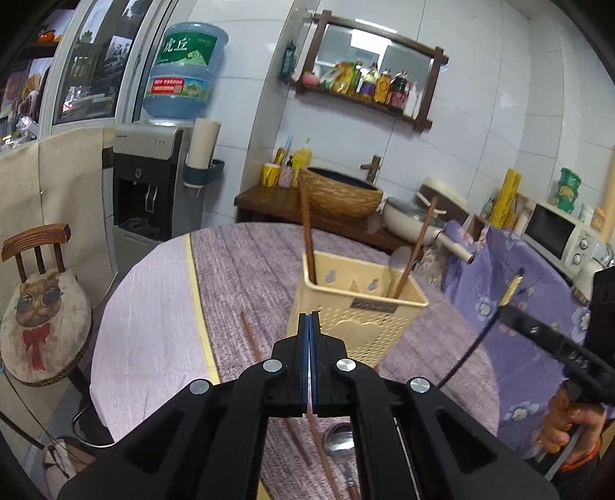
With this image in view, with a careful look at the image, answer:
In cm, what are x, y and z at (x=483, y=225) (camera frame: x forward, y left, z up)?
(108.7, -102.1, 19.1)

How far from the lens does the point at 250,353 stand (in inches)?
11.65

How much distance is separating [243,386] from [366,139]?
127.7cm

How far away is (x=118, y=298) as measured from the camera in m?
0.286

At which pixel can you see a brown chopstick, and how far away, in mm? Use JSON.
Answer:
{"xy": [252, 339], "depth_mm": 319}

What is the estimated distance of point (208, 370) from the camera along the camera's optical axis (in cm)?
25.1

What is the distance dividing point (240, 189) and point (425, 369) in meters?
0.882

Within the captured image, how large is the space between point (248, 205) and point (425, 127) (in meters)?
0.983

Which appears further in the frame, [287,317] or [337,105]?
[337,105]

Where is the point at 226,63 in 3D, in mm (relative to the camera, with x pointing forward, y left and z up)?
(653, 322, 769)

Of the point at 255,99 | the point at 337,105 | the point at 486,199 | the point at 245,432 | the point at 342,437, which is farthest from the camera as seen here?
the point at 486,199

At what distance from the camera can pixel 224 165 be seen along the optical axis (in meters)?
0.860

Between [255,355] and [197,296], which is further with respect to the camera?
[197,296]

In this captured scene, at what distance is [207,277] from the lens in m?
0.401

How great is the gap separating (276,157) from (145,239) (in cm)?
75.8

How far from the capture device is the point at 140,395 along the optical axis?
0.183 metres

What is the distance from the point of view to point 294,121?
1099 millimetres

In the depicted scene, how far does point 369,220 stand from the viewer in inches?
39.82

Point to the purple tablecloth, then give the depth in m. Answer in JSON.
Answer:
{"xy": [246, 269], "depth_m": 0.461}
